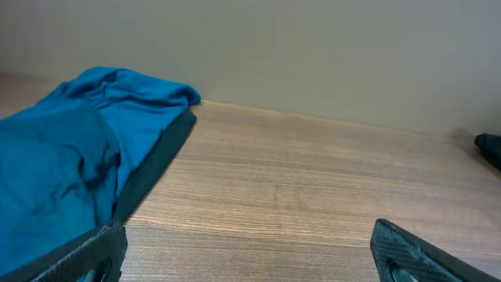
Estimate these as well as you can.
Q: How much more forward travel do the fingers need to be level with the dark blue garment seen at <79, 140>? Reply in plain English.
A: Estimated 0.225 metres.
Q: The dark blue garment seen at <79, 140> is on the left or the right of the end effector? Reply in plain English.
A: Left, judging by the image.
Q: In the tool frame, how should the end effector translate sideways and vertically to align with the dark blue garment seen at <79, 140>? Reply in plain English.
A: It's 0.225 metres to the left and 0.072 metres down.
